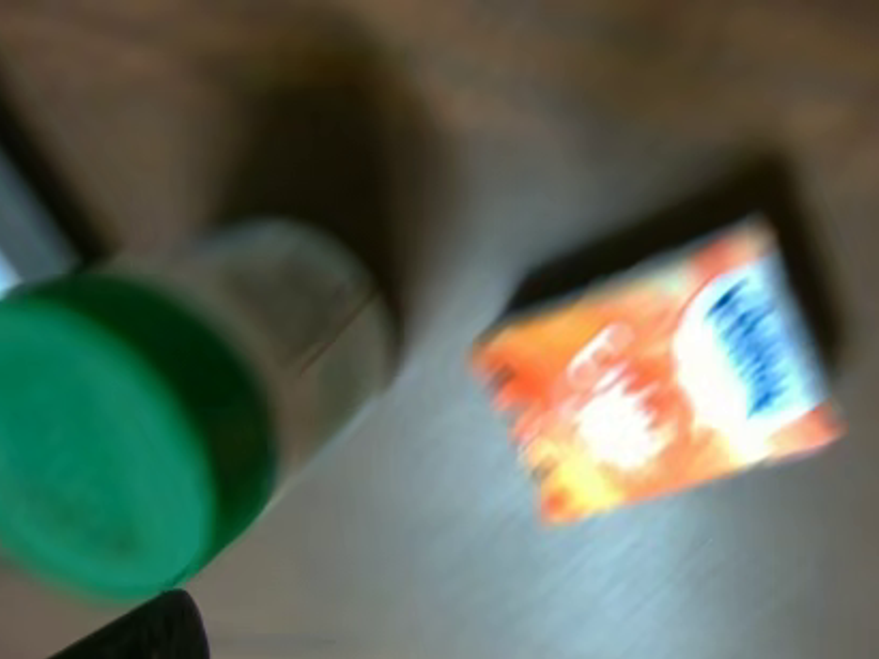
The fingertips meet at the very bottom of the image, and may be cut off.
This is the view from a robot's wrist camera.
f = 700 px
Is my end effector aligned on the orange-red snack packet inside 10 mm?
no

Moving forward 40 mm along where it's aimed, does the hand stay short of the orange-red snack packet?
yes

